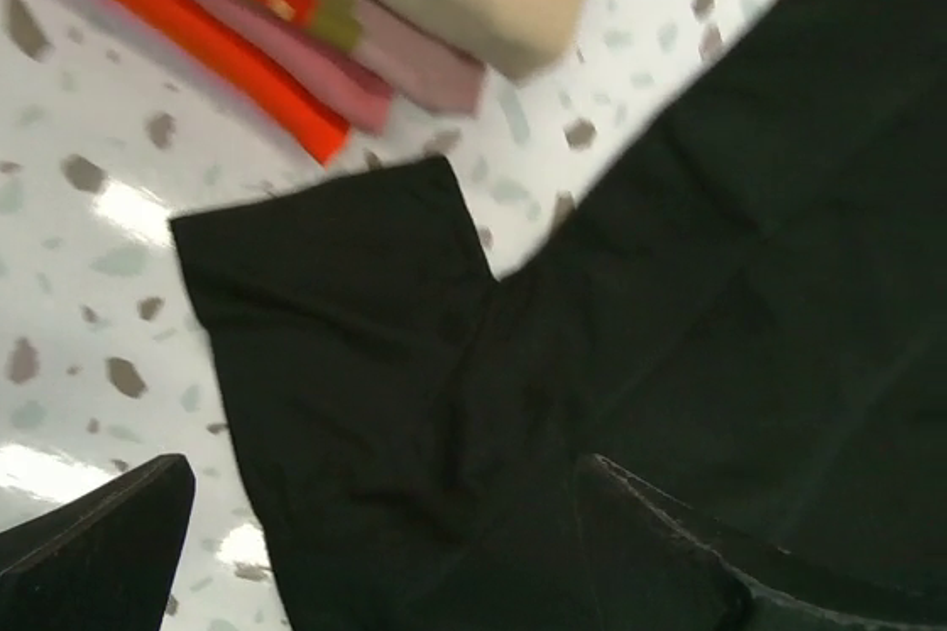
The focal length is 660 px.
- To hide the orange strip at x=212, y=53, which half of the photo should you cover, the right or left? Answer in JSON.
- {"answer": "left"}
- Which direction, left or right, would you tug the orange strip at x=212, y=53 to get it farther from the middle of the image? Answer in JSON.
- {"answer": "left"}
- Would shoving the cloth at x=728, y=329 rightward bring it closer to the middle of the picture? Answer in JSON.
- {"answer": "no"}
